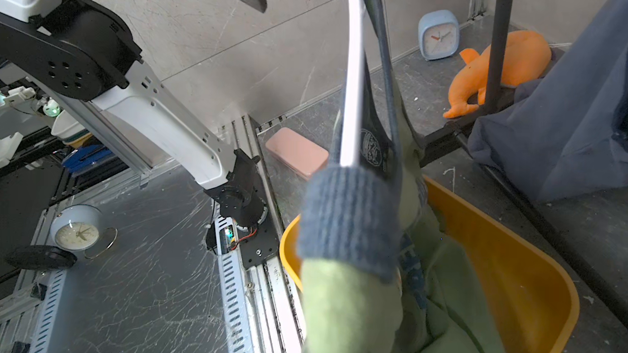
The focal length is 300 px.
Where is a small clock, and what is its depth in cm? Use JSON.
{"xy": [439, 25], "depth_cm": 71.2}
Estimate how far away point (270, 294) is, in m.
0.51
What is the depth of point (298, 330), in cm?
45.8
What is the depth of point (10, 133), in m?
1.03
